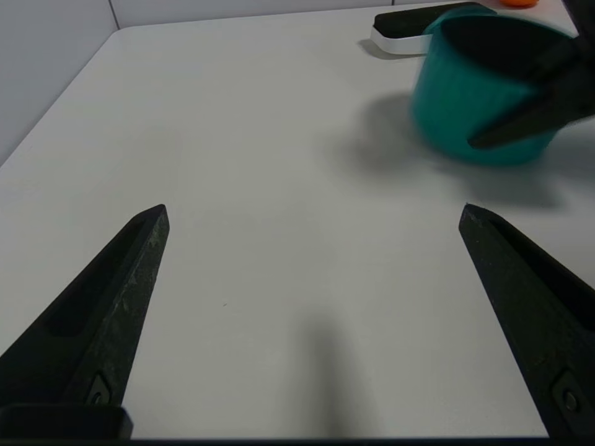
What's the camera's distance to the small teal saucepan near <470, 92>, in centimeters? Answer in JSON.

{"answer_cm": 27.3}

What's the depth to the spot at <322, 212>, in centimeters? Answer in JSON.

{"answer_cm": 29.2}

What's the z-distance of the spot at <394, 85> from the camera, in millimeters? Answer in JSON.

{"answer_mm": 410}

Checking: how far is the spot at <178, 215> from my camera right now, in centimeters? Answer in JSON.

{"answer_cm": 29.5}

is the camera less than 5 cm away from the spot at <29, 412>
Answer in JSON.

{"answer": false}

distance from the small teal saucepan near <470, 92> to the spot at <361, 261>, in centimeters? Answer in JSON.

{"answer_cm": 13.6}

